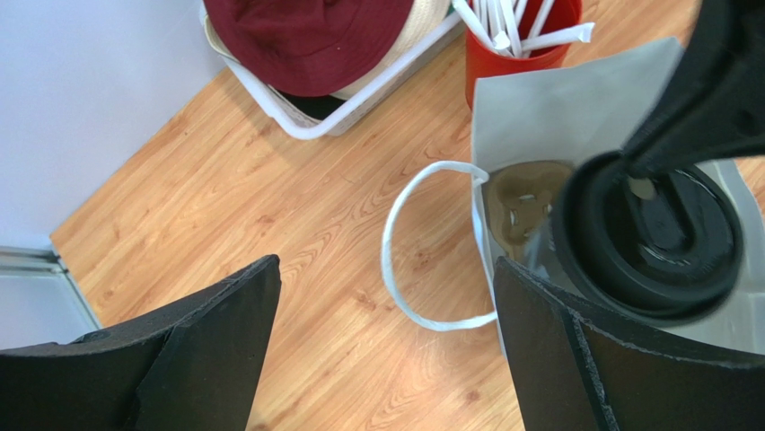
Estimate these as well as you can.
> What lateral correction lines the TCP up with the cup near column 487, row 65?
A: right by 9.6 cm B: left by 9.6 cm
A
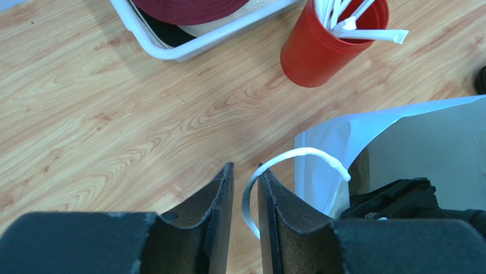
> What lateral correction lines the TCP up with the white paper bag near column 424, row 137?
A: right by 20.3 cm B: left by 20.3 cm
A
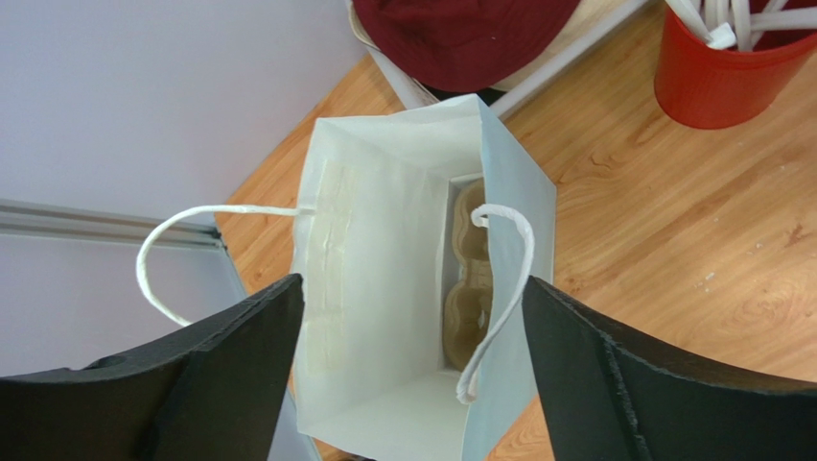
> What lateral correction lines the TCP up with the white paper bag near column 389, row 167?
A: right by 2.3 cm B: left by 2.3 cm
B
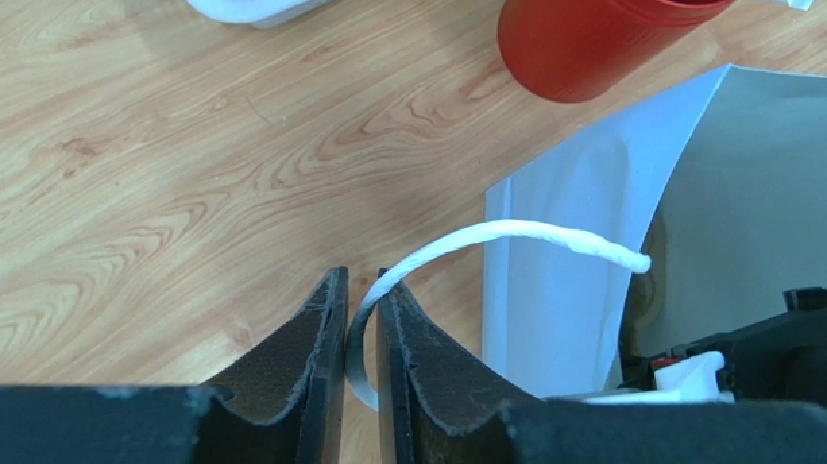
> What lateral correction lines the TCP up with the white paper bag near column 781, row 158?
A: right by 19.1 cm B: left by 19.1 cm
A
